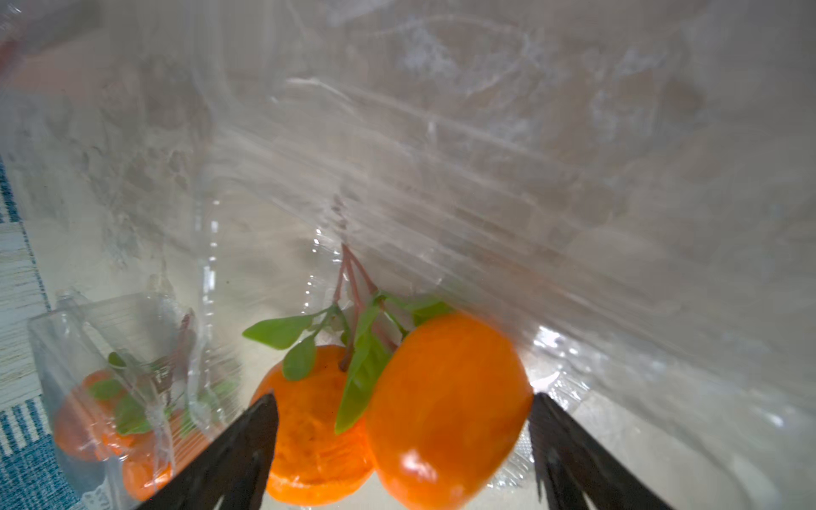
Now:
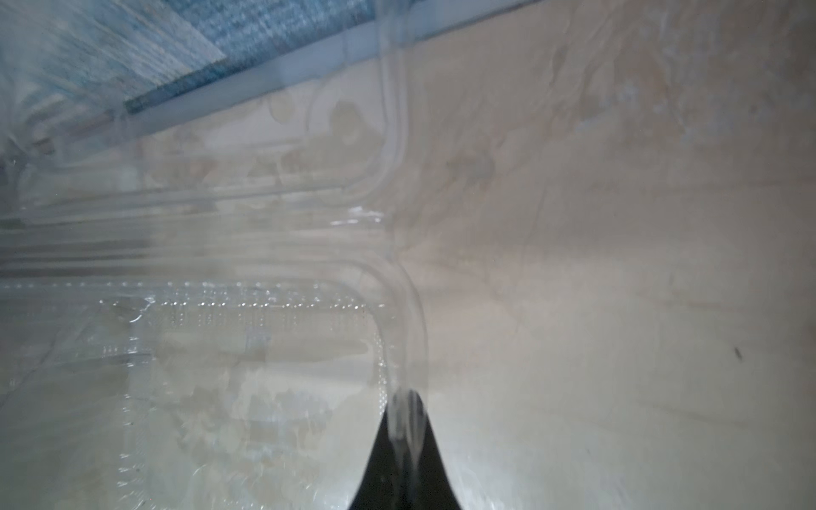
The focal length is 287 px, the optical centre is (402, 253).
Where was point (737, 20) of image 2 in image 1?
out of view
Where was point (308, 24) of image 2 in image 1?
out of view
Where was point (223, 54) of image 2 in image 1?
out of view
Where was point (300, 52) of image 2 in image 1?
out of view
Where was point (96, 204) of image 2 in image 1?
out of view
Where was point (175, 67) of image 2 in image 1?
out of view
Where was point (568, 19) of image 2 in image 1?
out of view
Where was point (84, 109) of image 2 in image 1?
out of view
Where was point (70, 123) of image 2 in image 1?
out of view
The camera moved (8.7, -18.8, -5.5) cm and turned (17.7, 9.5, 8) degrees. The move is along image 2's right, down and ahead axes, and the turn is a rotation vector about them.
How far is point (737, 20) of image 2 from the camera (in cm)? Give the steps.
Match in image 1: out of view, so can't triangulate
Depth by eye ≈ 12.8 cm
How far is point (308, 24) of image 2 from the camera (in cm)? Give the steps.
Match in image 1: out of view, so can't triangulate
Depth by eye ≈ 18.2 cm
